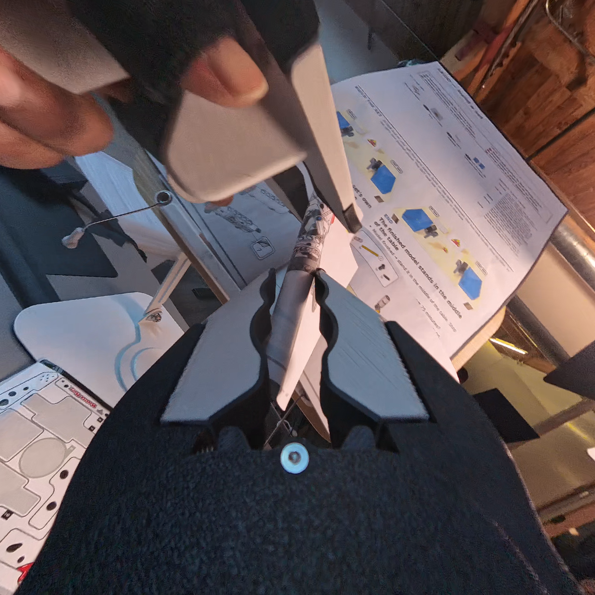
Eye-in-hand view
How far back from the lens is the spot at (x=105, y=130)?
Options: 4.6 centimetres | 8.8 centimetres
8.8 centimetres
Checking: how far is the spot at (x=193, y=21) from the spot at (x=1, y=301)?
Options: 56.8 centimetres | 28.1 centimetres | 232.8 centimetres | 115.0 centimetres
28.1 centimetres
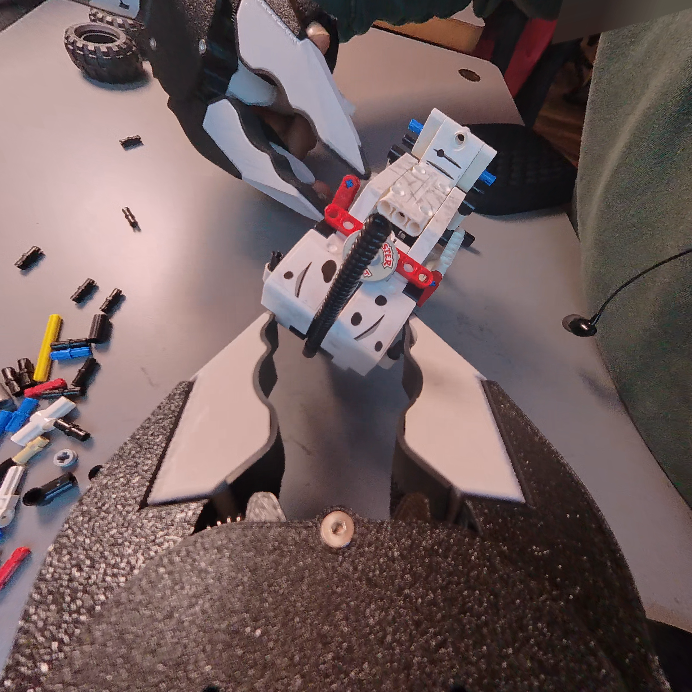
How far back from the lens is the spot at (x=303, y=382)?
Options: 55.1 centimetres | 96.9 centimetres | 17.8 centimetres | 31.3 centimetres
17.8 centimetres
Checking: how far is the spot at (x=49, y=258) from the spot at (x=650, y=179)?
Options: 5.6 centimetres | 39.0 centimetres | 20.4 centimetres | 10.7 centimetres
39.0 centimetres
